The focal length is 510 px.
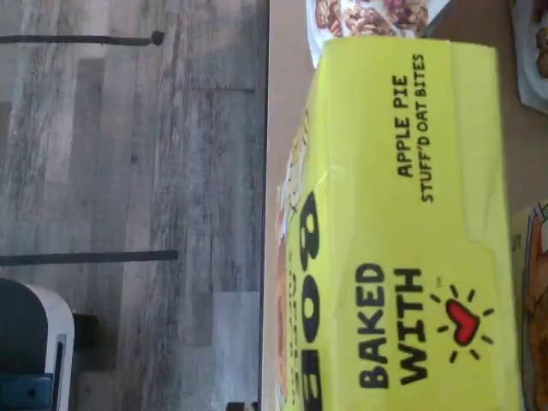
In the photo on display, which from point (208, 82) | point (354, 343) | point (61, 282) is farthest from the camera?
point (208, 82)

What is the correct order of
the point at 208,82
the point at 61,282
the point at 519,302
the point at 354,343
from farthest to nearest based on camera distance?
the point at 208,82, the point at 61,282, the point at 519,302, the point at 354,343

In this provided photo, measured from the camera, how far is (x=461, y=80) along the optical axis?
0.450ft

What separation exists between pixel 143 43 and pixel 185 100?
161mm

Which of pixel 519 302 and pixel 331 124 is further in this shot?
pixel 519 302

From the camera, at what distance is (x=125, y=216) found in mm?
1016

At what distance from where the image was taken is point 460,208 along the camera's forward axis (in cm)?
12.9

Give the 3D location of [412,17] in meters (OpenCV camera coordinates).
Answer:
(0.057, -0.085, 0.224)

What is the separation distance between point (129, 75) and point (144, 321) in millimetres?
508

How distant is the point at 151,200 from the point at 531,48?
2.749ft

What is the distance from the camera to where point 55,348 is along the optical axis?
66.0 cm

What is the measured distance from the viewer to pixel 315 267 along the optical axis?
0.448 ft

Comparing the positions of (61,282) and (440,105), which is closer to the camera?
(440,105)

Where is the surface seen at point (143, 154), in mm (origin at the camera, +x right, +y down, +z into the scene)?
(-279, -122, 1047)

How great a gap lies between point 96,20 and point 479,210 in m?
1.161

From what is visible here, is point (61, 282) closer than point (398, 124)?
No

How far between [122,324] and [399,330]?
3.024 ft

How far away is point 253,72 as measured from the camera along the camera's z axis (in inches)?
43.20

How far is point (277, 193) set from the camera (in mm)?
274

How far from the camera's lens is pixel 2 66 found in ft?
3.565

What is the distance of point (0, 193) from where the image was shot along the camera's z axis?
1.019m

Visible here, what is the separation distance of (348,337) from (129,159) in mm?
986

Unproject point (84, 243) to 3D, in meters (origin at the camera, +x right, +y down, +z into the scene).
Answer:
(-0.380, 0.055, 1.001)
